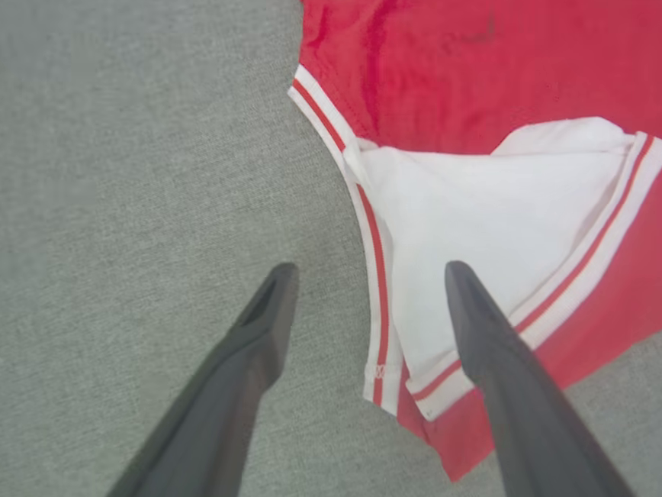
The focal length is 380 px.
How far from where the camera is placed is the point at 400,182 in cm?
15.7

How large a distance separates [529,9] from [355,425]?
23.0 cm

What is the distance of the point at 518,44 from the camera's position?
0.180 metres

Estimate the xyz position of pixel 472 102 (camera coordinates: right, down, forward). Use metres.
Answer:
(0.071, -0.074, 0.178)

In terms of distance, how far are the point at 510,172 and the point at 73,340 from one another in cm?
21.7

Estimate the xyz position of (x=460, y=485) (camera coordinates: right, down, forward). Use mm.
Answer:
(60, 110, 164)

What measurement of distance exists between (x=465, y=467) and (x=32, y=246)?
22.8 centimetres

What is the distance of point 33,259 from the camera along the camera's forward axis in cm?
19.6

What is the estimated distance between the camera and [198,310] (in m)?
0.182

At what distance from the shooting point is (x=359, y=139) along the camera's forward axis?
0.584 feet

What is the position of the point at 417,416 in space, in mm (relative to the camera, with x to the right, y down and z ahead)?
(38, 74, 159)

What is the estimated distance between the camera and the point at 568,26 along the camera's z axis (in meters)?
0.179

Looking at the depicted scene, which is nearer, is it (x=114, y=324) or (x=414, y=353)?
(x=414, y=353)

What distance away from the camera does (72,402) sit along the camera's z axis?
0.184 m

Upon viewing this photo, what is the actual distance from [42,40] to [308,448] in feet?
0.854

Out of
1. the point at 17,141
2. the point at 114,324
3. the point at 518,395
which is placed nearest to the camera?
the point at 518,395

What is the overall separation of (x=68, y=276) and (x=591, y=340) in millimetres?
246

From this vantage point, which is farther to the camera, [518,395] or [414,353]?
[414,353]

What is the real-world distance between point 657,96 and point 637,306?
0.375ft

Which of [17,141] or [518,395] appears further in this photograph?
[17,141]

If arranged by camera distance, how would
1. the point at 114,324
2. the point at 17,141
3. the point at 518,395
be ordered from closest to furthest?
the point at 518,395 → the point at 114,324 → the point at 17,141

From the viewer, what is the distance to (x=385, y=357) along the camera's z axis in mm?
167

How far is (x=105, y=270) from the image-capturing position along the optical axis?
0.190 meters
